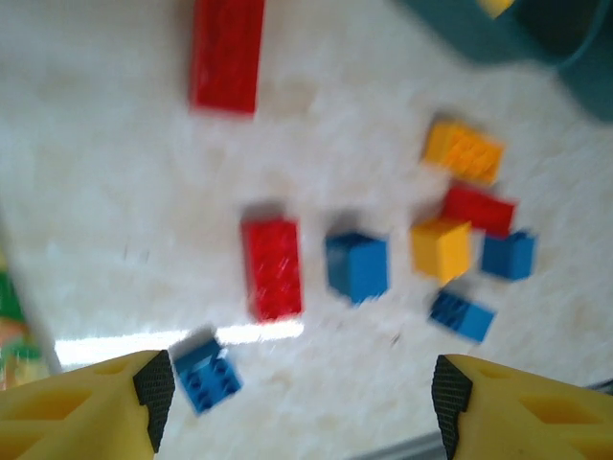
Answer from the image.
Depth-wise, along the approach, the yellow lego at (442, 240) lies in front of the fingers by 177mm.
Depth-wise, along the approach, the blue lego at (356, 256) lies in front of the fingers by 142mm.
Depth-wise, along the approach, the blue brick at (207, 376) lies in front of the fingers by 93mm.
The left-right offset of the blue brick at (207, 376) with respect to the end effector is 57mm to the left.
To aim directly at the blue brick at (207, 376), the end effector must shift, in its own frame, down.
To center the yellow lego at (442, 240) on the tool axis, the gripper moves 102mm to the right and 54mm down.
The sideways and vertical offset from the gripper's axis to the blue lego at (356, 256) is 34mm to the right and 47mm down.
